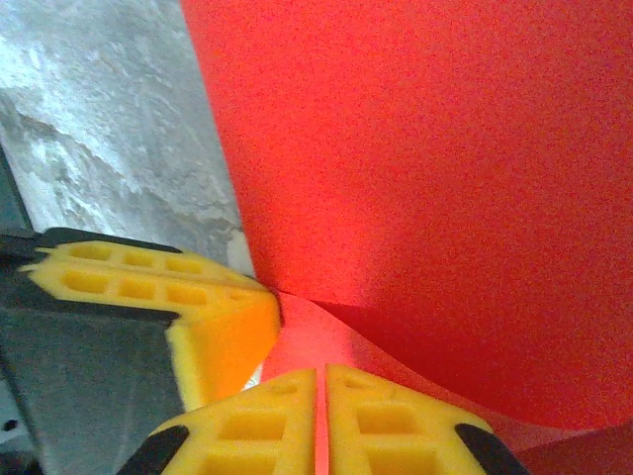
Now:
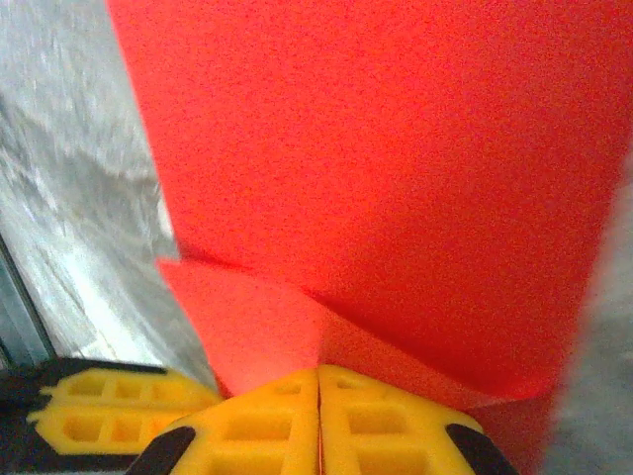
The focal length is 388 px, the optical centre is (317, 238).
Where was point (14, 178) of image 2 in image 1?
[69, 208]
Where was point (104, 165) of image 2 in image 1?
[173, 205]
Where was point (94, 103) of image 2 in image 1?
[170, 150]
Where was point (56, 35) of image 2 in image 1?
[139, 90]
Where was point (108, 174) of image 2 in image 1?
[176, 213]
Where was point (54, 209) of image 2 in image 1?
hidden
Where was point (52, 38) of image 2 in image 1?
[134, 92]
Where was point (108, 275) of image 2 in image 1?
hidden
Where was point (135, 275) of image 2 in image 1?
hidden
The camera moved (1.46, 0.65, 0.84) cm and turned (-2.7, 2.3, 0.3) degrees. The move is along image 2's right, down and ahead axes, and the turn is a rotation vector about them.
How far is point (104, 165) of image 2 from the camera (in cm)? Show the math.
Match in image 1: (173, 205)
Lens distortion: small
Corrected for the turn = (173, 205) rotated by (2.7, -2.3, -0.3) degrees = (154, 187)
Disparity in x = 154 − 104 = 50 px
Pixels from centre = 154 − 317 = -163 px
Depth = (focal length × move right − pixels from centre × move ahead) / disparity = (388 × 1.46 − (-163) × 0.84) / 50 = (566.48 − (-136.92)) / 50 = 703.4 / 50 = 14.1 cm
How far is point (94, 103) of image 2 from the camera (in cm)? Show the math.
Match in image 1: (170, 150)
Lens distortion: small
Corrected for the turn = (170, 150) rotated by (2.7, -2.3, -0.3) degrees = (149, 130)
Disparity in x = 149 − 94 = 55 px
Pixels from centre = 149 − 317 = -168 px
Depth = (focal length × move right − pixels from centre × move ahead) / disparity = (388 × 1.46 − (-168) × 0.84) / 55 = (566.48 − (-141.12)) / 55 = 707.6 / 55 = 12.9 cm
